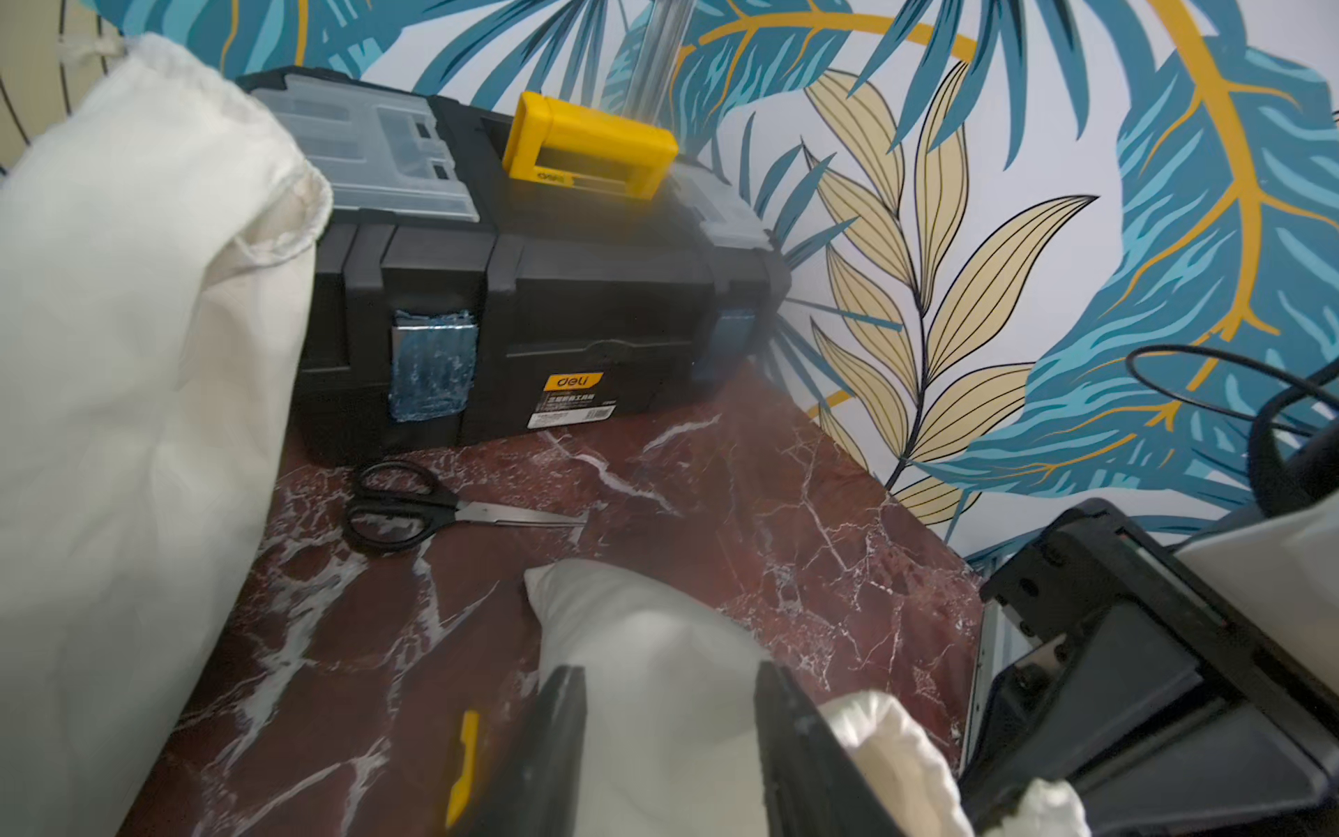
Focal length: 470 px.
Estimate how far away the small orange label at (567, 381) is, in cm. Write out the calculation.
Real size ≈ 4.7 cm
Endpoints: (546, 383), (600, 379)
Size in the image = sqrt((600 - 546)^2 + (383 - 379)^2) = 54 px
Depth = focal length * real size / size in the image = 470 * 4.7 / 54 = 40.9 cm
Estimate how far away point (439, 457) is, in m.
0.380
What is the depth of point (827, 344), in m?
0.653
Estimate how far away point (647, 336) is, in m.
0.396
